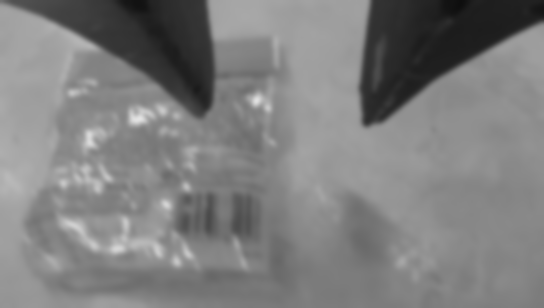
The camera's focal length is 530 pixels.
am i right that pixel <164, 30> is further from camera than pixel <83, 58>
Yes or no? No
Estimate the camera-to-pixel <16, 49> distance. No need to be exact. 21 cm
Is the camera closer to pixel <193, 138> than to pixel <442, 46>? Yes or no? No
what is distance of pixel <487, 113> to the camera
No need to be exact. 18 cm
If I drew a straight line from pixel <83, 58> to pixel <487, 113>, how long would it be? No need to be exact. 15 cm
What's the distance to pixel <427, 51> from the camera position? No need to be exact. 9 cm
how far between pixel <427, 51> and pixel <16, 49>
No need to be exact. 17 cm
